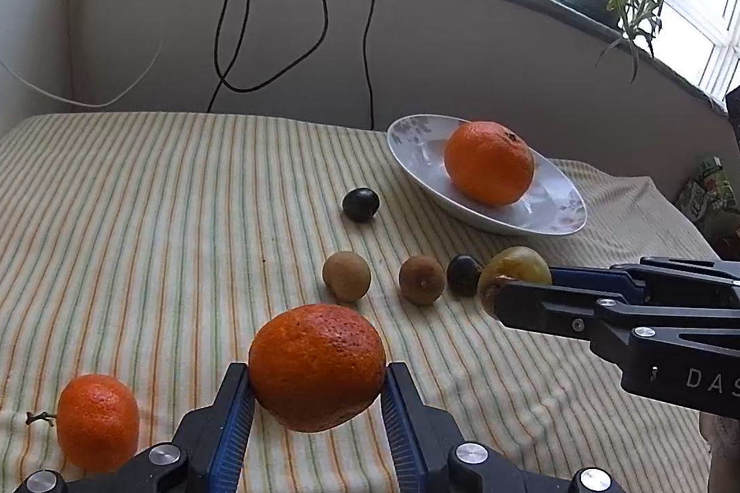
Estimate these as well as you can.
How wide do my fingers need to spread to hold the big orange at (x=316, y=359)? (Unit: centimetres) Roughly 3.8 centimetres
